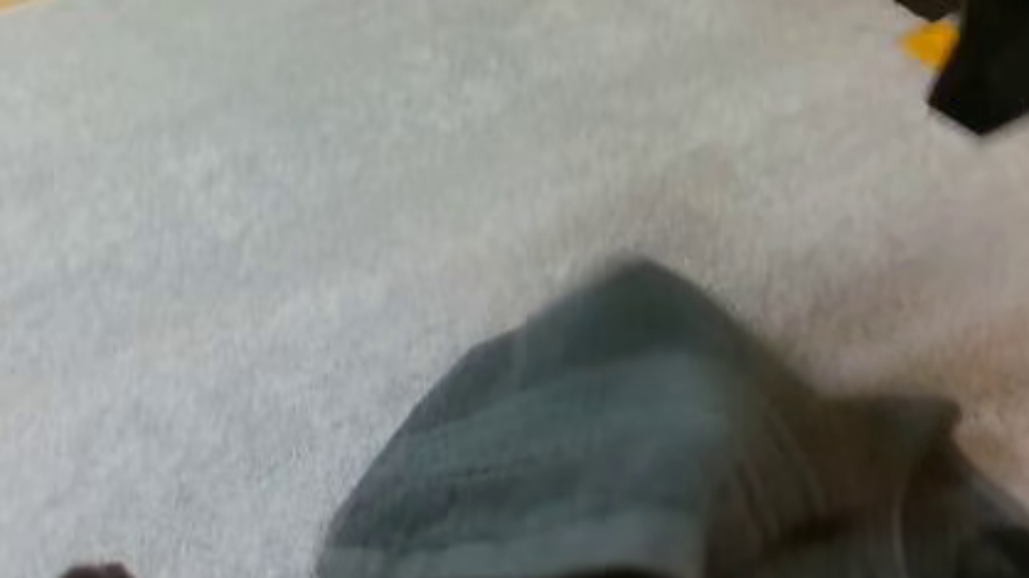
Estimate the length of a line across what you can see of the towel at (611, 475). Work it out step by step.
True size ≈ 21.6 cm
Opposite edges: (365, 475), (978, 475)
Size in pixels = 978 − 365 = 613 px
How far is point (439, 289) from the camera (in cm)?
61.7
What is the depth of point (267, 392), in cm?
56.8
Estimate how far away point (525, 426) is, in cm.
49.6
